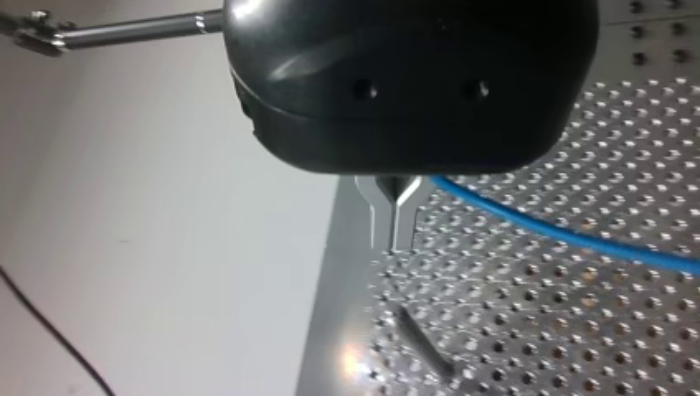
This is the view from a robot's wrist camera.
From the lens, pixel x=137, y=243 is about 51 cm away.
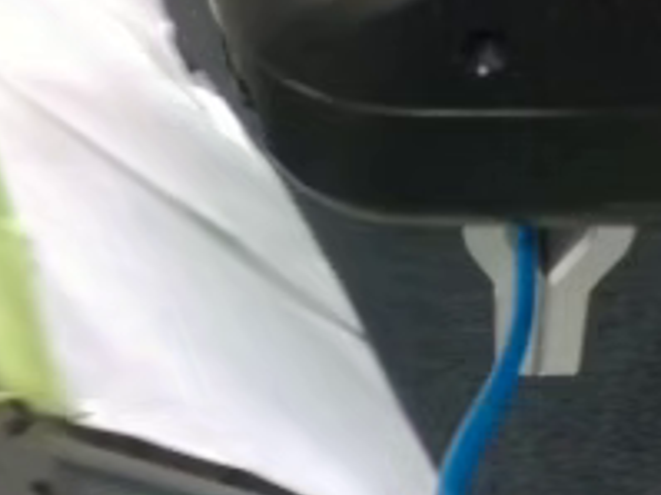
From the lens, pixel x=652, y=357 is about 54 cm away.
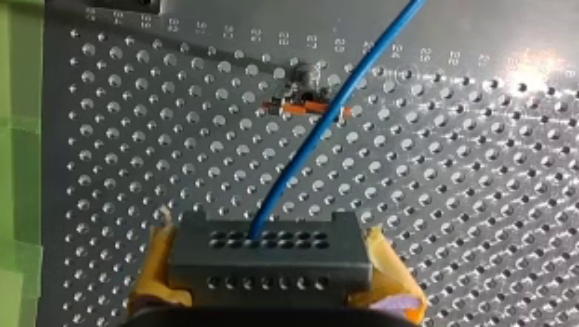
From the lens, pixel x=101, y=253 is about 44 cm away.
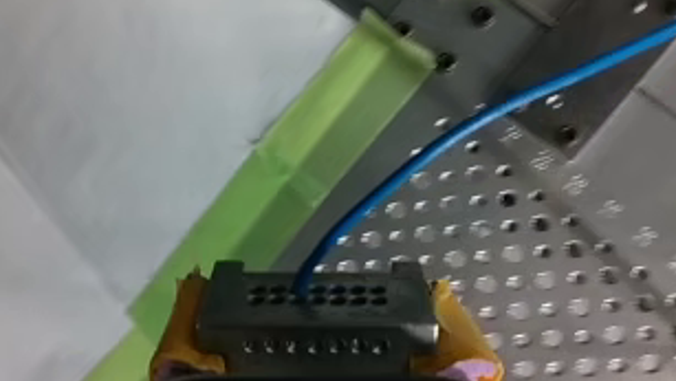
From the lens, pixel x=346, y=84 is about 37 cm away.
